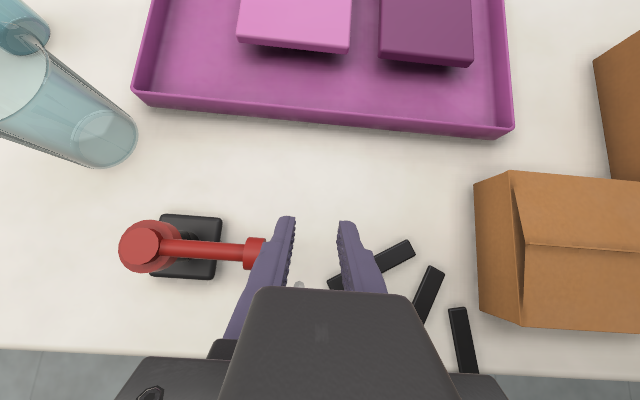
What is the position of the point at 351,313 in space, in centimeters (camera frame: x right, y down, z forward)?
(0.5, 2.0, 4.3)

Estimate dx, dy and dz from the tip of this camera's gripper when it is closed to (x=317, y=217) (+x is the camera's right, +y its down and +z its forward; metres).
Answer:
(-0.001, 0.003, 0.156)

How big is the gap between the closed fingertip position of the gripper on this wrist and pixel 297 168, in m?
0.180

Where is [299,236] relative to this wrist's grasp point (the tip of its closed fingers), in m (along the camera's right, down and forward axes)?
(-0.024, 0.027, 0.150)

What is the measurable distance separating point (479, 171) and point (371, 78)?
0.673 ft

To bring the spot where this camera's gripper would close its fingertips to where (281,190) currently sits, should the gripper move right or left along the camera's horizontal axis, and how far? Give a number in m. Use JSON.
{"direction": "left", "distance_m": 0.049}

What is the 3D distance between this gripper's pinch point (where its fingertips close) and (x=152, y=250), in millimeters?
152

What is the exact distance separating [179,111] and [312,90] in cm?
18.7

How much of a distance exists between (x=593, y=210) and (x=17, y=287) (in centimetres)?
66.3

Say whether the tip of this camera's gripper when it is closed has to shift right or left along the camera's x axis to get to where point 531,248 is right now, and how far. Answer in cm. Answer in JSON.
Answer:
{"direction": "right", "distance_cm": 22.3}

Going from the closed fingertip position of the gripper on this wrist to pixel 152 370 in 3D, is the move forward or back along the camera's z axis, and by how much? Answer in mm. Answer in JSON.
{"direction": "back", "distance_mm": 116}

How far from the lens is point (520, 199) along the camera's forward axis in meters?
0.273

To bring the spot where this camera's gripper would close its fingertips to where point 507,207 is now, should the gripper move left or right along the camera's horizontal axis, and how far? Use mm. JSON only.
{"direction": "right", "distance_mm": 218}

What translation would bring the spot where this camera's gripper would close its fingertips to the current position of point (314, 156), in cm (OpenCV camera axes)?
(-0.5, -8.0, 17.1)

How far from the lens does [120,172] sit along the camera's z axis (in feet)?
1.044

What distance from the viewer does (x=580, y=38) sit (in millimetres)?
407

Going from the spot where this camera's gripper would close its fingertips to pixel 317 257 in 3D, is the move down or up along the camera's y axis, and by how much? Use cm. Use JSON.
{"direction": "down", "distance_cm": 5.3}

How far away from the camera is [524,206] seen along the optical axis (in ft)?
0.886

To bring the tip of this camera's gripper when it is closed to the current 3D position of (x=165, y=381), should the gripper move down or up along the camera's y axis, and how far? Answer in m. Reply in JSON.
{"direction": "down", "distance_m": 0.017}

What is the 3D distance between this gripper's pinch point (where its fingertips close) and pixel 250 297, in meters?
0.084
